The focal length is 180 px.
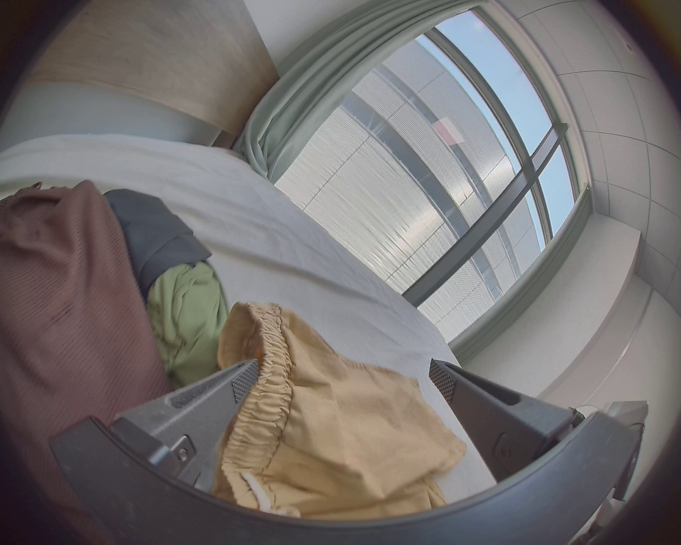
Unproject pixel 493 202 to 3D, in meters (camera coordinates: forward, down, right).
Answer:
(1.152, -0.570, 1.248)

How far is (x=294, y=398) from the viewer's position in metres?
0.094

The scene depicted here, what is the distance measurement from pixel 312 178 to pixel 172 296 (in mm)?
1059

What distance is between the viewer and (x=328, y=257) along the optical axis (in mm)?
656

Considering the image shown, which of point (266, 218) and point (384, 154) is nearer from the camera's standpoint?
point (266, 218)

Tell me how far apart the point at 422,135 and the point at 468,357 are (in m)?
2.047

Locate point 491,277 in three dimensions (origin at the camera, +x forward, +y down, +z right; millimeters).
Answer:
(1353, 41, 1361)

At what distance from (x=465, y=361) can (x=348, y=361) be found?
2.036m

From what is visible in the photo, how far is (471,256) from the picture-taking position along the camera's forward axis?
4.022 ft

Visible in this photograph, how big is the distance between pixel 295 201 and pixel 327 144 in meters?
0.385

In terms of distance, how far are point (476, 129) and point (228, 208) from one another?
1597 mm

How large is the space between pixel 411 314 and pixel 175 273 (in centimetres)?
108.9

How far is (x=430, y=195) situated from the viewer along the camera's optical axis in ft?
3.647

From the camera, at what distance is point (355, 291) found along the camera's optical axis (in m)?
0.584

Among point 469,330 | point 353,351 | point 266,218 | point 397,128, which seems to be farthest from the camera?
point 469,330

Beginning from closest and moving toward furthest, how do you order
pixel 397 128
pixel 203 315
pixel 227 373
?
pixel 227 373
pixel 203 315
pixel 397 128

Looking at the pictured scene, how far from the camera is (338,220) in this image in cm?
114.2

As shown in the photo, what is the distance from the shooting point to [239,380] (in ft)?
0.223

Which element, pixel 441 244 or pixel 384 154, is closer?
pixel 384 154

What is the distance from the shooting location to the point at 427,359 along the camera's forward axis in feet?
2.027

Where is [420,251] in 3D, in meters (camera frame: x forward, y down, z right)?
(1.296, -0.156, 0.601)

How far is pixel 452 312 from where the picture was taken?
147.4 cm

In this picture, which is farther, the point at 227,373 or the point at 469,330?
the point at 469,330
